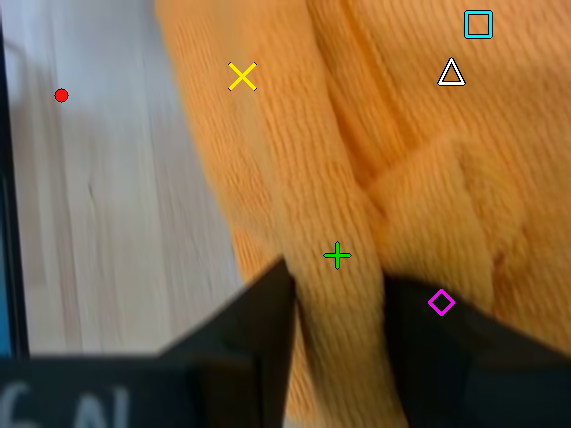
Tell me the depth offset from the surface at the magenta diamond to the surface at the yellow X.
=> 0.031 m
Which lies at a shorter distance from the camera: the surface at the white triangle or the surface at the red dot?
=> the surface at the white triangle
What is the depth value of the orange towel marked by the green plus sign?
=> 0.086 m
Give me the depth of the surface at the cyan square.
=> 0.088 m
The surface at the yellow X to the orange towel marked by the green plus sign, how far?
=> 0.055 m
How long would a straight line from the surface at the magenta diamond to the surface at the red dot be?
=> 0.251 m
